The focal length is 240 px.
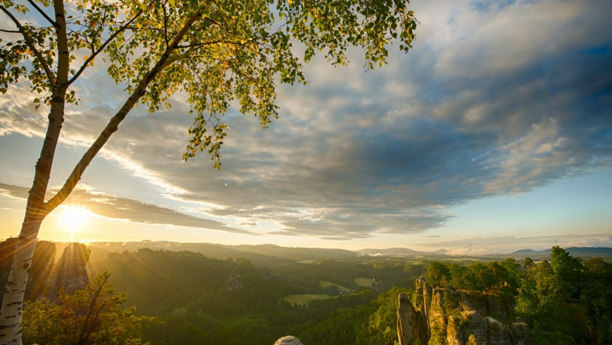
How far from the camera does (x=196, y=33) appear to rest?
7.68 metres

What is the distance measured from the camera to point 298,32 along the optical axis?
8338 millimetres

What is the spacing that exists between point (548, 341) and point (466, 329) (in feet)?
54.4

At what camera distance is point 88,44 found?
7846mm

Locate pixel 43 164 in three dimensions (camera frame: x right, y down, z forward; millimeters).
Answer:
(-6644, -235, 5993)

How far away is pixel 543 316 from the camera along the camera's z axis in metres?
35.3

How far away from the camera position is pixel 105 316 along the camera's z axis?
12.3m

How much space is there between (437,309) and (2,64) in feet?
143

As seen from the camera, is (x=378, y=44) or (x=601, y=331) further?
(x=601, y=331)

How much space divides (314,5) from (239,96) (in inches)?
187

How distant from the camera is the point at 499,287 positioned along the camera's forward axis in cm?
4873

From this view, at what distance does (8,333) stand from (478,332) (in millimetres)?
30892

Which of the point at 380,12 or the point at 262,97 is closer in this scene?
the point at 380,12

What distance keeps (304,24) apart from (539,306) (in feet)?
168

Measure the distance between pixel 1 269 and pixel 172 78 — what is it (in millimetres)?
71377

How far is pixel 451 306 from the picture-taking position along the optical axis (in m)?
33.9

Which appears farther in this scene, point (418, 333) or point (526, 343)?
point (418, 333)

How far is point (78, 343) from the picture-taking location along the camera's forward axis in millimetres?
9672

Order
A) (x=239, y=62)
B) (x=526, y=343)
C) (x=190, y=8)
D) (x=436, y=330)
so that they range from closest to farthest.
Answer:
1. (x=190, y=8)
2. (x=239, y=62)
3. (x=526, y=343)
4. (x=436, y=330)

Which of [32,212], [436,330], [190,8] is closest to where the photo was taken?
[32,212]

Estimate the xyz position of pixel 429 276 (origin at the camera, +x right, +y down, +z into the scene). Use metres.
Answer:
(33.34, 27.91, 66.42)

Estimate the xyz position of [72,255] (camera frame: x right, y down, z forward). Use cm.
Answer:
(-6363, 2226, 6497)

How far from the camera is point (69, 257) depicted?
64.0 metres
